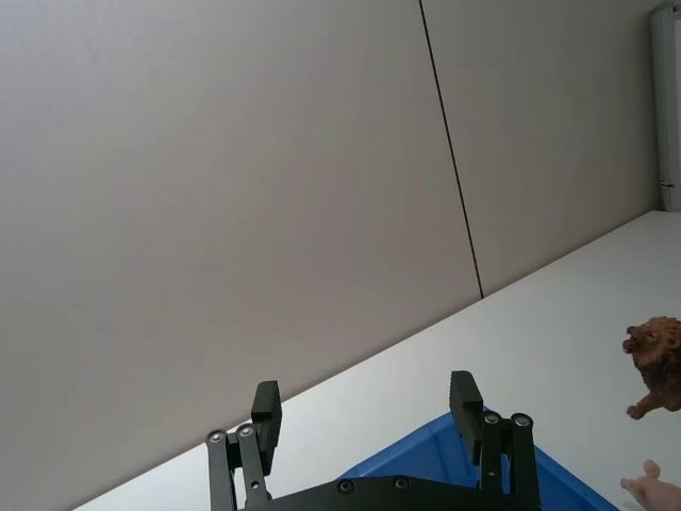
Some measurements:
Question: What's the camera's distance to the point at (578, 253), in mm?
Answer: 703mm

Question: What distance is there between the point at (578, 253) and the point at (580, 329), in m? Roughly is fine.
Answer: 0.23m

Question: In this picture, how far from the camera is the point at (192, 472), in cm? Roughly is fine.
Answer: 48cm

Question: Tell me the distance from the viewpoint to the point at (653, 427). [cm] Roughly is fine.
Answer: 37cm

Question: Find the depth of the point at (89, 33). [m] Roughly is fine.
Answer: 0.41m

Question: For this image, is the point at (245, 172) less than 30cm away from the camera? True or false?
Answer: false

